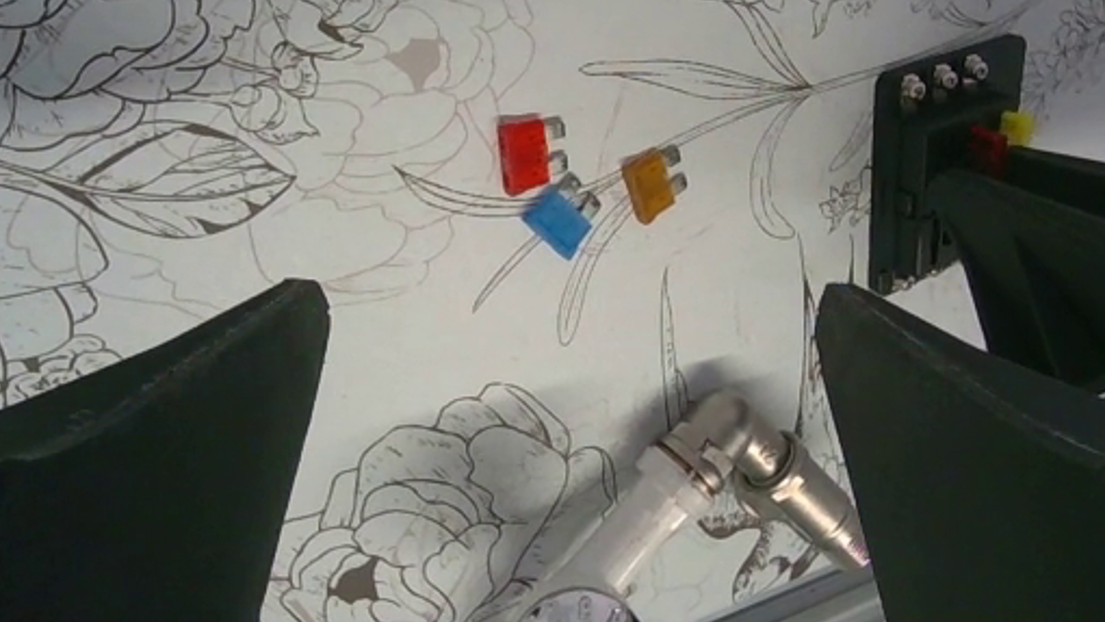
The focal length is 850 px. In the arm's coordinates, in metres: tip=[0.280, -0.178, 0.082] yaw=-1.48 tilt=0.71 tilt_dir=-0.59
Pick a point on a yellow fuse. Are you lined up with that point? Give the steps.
Yellow fuse: pixel (1019, 126)
Going straight down, the gripper lands at: (407, 174)
Gap right in the picture ≈ 0.206 m
Gap up in the picture ≈ -0.008 m, after correcting for the viewing angle (in raw pixels, the point is above the landing spot)
Picture right, in the arm's axes = (cos(yaw), sin(yaw)) = (cos(-1.48), sin(-1.48)) = (0.091, -0.996)
Picture up, in the arm's axes = (-sin(yaw), cos(yaw)) = (0.996, 0.091)
Move = gap right × picture right + gap up × picture up = 0.206 × (0.091, -0.996) + (-0.008) × (0.996, 0.091) = (0.011, -0.206) m
Target = tip + move = (0.280, -0.178) + (0.011, -0.206) = (0.291, -0.384) m
Length of the move = √(0.011² + (-0.206)²) = 0.206 m
Lined up (within 0.02 m)? 0.206 ≥ 0.02, so no
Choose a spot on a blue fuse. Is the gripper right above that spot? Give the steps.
Blue fuse: pixel (562, 213)
Going straight down, the gripper lands at: (407, 174)
Gap right in the picture ≈ 0.043 m
Gap up in the picture ≈ -0.017 m
Picture right, in the arm's axes = (cos(yaw), sin(yaw)) = (cos(-1.48), sin(-1.48)) = (0.091, -0.996)
Picture up, in the arm's axes = (-sin(yaw), cos(yaw)) = (0.996, 0.091)
Move = gap right × picture right + gap up × picture up = 0.043 × (0.091, -0.996) + (-0.017) × (0.996, 0.091) = (-0.013, -0.044) m
Target = tip + move = (0.280, -0.178) + (-0.013, -0.044) = (0.267, -0.222) m
Length of the move = √((-0.013)² + (-0.044)²) = 0.046 m
Lined up (within 0.02 m)? 0.046 ≥ 0.02, so no
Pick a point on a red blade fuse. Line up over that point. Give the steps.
Red blade fuse: pixel (523, 137)
Going straight down, the gripper lands at: (407, 174)
Gap right in the picture ≈ 0.031 m
Gap up in the picture ≈ 0.006 m
Picture right, in the arm's axes = (cos(yaw), sin(yaw)) = (cos(-1.48), sin(-1.48)) = (0.091, -0.996)
Picture up, in the arm's axes = (-sin(yaw), cos(yaw)) = (0.996, 0.091)
Move = gap right × picture right + gap up × picture up = 0.031 × (0.091, -0.996) + 0.006 × (0.996, 0.091) = (0.009, -0.030) m
Target = tip + move = (0.280, -0.178) + (0.009, -0.030) = (0.289, -0.208) m
Length of the move = √(0.009² + (-0.030)²) = 0.031 m
Lined up before the move (within 0.02 m)? 0.031 ≥ 0.02, so no
